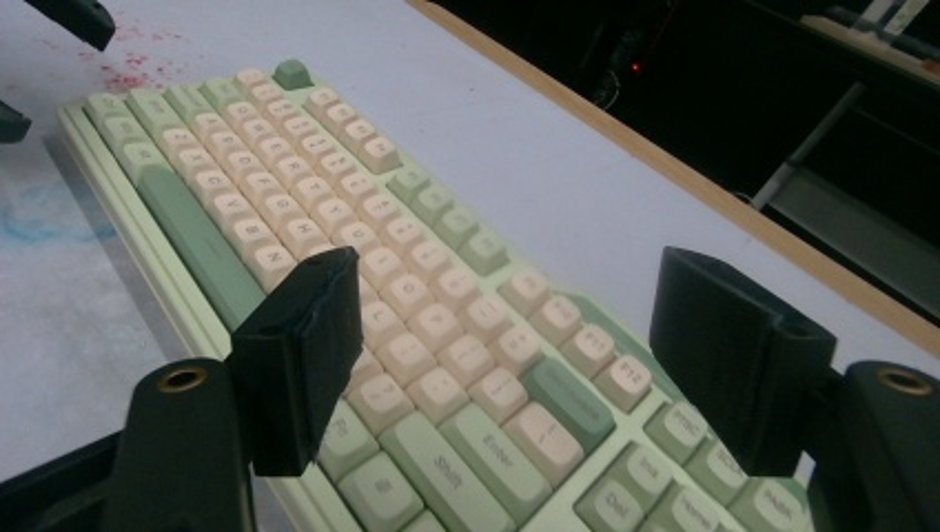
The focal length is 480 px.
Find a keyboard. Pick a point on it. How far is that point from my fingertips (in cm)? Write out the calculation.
Where the fingertips would meet: at (507, 294), depth ≈ 11.2 cm
Keyboard: at (517, 424), depth ≈ 17.2 cm
Forward = object depth - fingertip depth = 17.2 - 11.2 = 6.0 cm
Right of the fingertips ≈ 0.9 cm
Down from the fingertips ≈ 5.0 cm
Total distance = sqrt(forward^2 + right^2 + down^2) = sqrt(6.0^2 + 0.9^2 + 5.0^2) = 7.9 cm
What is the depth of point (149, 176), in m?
0.214
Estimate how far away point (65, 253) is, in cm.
20.8
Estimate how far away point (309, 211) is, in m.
0.229
